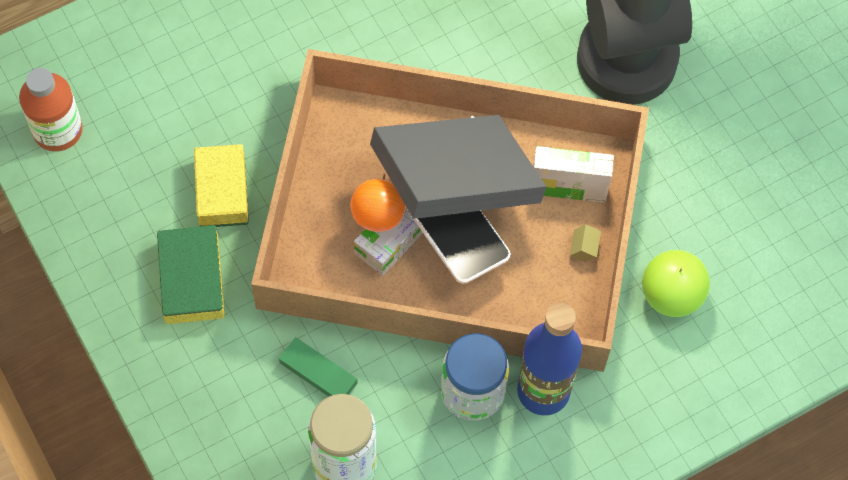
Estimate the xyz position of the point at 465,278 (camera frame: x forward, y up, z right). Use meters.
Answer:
(2.110, -0.043, 0.046)

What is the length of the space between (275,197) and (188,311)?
160 mm

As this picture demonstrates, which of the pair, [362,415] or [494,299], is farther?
[494,299]

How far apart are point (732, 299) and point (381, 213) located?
417 mm

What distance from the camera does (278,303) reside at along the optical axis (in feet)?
6.96

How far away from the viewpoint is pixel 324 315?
2.13 m

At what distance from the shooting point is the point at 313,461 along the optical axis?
2.01 metres

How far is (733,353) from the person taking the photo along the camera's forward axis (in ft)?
7.02

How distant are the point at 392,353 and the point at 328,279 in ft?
0.38

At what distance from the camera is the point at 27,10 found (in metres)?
2.65

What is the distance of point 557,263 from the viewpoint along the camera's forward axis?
85.64 inches

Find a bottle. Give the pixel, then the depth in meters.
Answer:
(50, 110), 2.142 meters

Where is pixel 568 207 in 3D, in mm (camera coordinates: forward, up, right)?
(2203, 38, 168)

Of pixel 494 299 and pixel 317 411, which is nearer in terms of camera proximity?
pixel 317 411

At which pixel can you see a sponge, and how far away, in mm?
(221,185), 2170 mm

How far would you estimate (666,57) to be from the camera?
2247mm

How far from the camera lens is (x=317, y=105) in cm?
225.0

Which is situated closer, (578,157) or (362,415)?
(362,415)

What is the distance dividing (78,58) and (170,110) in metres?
0.13
